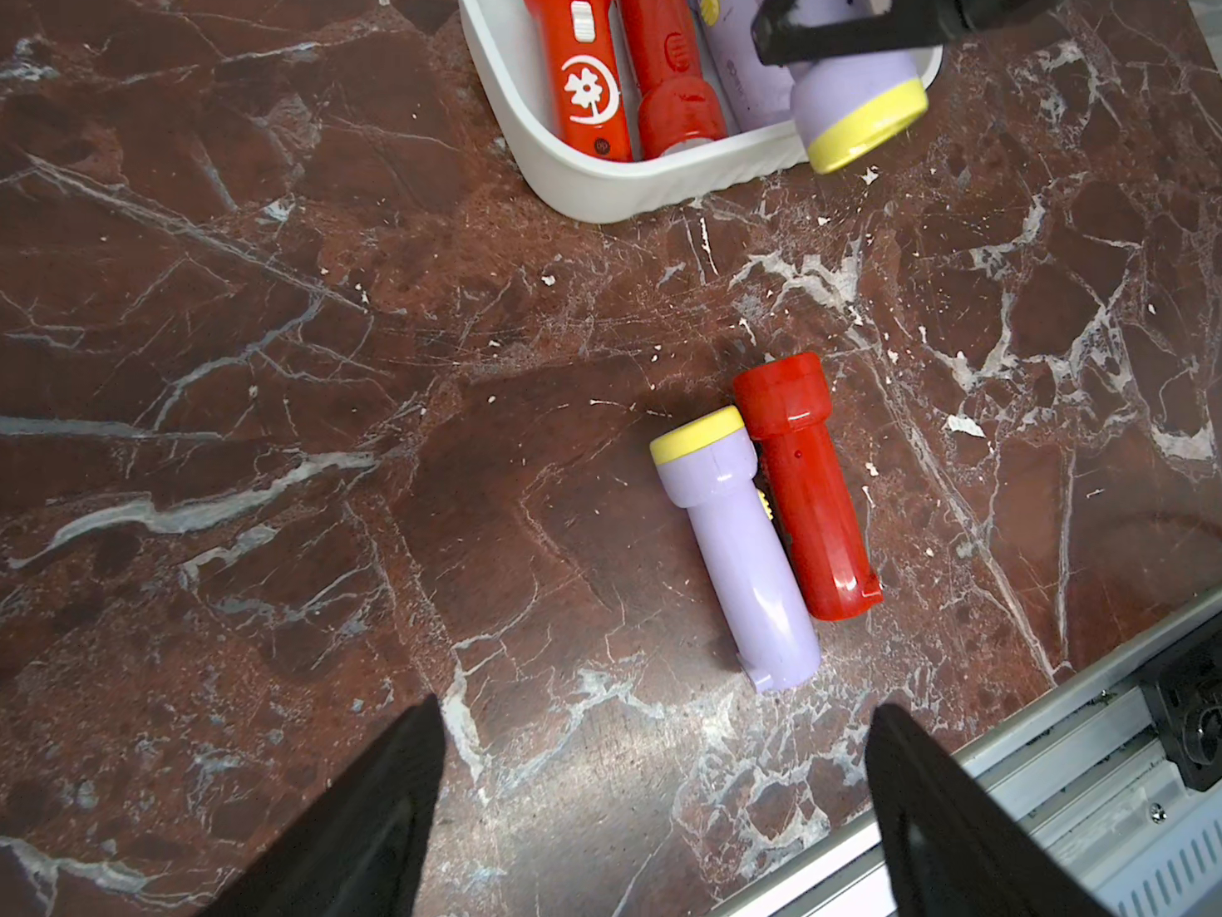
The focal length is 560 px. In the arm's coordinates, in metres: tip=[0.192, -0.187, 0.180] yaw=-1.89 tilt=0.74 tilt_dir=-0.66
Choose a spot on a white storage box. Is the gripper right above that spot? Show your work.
White storage box: at (593, 189)
Spot straight below the gripper: (540, 620)
Gap right in the image: about 0.010 m
Gap up in the image: about 0.175 m
Image right, in the arm's axes = (cos(yaw), sin(yaw)) = (cos(-1.89), sin(-1.89)) = (-0.314, -0.949)
Image up, in the arm's axes = (-sin(yaw), cos(yaw)) = (0.949, -0.314)
Move = gap right * image right + gap up * image up = 0.010 * (-0.314, -0.949) + 0.175 * (0.949, -0.314) = (0.163, -0.064) m
Target = tip + move = (0.192, -0.187) + (0.163, -0.064) = (0.355, -0.251) m
Distance to move = sqrt(0.163^2 + (-0.064)^2) = 0.175 m
Lined up (within 0.02 m)? 0.175 >= 0.02, so no
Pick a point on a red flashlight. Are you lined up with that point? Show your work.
Red flashlight: at (781, 393)
Spot straight below the gripper: (540, 620)
Gap right in the image: about 0.105 m
Gap up in the image: about 0.097 m
Image right, in the arm's axes = (cos(yaw), sin(yaw)) = (cos(-1.89), sin(-1.89)) = (-0.314, -0.949)
Image up, in the arm's axes = (-sin(yaw), cos(yaw)) = (0.949, -0.314)
Move = gap right * image right + gap up * image up = 0.105 * (-0.314, -0.949) + 0.097 * (0.949, -0.314) = (0.059, -0.130) m
Target = tip + move = (0.192, -0.187) + (0.059, -0.130) = (0.251, -0.317) m
Distance to move = sqrt(0.059^2 + (-0.130)^2) = 0.143 m
Lined up (within 0.02 m)? 0.143 >= 0.02, so no
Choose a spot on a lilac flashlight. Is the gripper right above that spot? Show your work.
Lilac flashlight: at (703, 456)
Spot straight below the gripper: (540, 620)
Gap right in the image: about 0.063 m
Gap up in the image: about 0.066 m
Image right, in the arm's axes = (cos(yaw), sin(yaw)) = (cos(-1.89), sin(-1.89)) = (-0.314, -0.949)
Image up, in the arm's axes = (-sin(yaw), cos(yaw)) = (0.949, -0.314)
Move = gap right * image right + gap up * image up = 0.063 * (-0.314, -0.949) + 0.066 * (0.949, -0.314) = (0.043, -0.081) m
Target = tip + move = (0.192, -0.187) + (0.043, -0.081) = (0.235, -0.268) m
Distance to move = sqrt(0.043^2 + (-0.081)^2) = 0.092 m
Lined up (within 0.02 m)? 0.092 >= 0.02, so no
